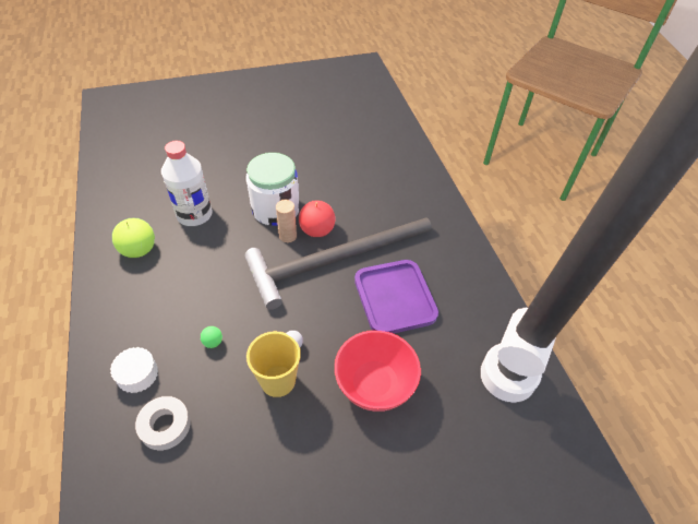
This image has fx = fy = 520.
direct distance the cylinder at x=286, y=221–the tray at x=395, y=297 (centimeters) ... 22
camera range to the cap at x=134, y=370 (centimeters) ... 72
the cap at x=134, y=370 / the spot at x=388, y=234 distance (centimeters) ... 45
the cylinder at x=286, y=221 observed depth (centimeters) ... 87
